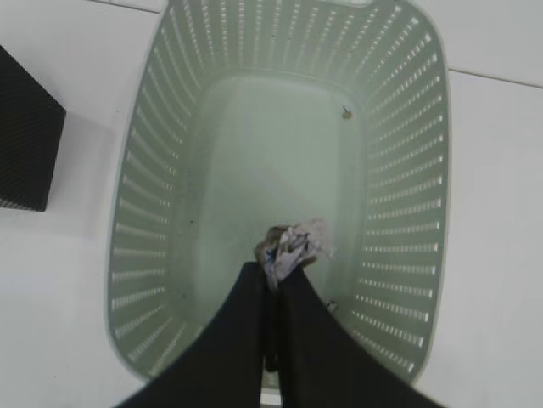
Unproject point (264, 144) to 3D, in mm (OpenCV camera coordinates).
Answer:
(-6, -31, 294)

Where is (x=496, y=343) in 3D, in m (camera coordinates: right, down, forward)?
(0.151, 0.105, 0.283)

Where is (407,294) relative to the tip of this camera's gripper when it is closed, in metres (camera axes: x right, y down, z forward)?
(0.074, 0.032, 0.104)

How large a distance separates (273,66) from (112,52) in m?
0.11

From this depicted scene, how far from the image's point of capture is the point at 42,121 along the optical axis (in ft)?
0.84

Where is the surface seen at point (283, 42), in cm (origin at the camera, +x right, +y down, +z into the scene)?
(0.7, -9.6, 27.6)

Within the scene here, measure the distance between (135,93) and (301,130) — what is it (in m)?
0.13

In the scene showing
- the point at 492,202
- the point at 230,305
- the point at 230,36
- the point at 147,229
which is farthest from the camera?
the point at 492,202

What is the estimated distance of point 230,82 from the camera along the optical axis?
30.1 centimetres

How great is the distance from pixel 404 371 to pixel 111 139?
8.80 inches

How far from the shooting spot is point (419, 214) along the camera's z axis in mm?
235

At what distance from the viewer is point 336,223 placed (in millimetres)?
289

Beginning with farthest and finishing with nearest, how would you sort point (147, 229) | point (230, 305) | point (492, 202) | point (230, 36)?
point (492, 202) → point (230, 36) → point (147, 229) → point (230, 305)

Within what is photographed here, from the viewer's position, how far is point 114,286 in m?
0.19

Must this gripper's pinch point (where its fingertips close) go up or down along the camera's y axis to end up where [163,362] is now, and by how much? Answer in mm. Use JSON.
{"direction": "down", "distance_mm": 55}

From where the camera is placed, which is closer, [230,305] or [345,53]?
[230,305]

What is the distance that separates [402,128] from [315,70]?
3.00 inches

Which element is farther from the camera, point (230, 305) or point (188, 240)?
point (188, 240)

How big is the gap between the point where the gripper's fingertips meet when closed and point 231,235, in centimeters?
16.3

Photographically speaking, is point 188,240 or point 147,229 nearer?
point 147,229

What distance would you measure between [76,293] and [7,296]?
4.1cm

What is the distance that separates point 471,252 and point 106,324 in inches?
9.44

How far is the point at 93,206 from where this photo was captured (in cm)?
27.3

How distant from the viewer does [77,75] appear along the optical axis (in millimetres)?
287

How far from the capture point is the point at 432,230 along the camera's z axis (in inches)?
8.72

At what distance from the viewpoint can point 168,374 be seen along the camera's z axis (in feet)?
0.22

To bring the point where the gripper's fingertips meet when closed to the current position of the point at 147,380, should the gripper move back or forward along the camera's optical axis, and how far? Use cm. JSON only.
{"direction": "forward", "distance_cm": 5.6}
